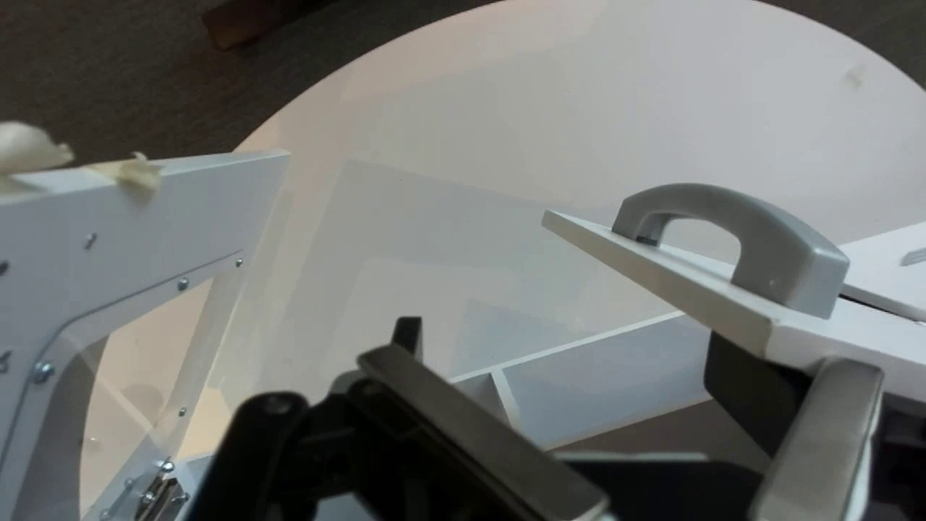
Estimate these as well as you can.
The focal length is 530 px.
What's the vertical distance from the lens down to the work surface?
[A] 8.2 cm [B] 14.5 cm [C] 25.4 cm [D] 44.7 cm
[D] 44.7 cm
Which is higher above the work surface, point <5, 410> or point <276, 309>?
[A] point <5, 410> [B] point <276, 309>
[A] point <5, 410>
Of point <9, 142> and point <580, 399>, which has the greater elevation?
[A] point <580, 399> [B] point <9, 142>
[B] point <9, 142>
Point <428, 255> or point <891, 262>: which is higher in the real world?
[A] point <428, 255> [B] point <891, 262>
[B] point <891, 262>
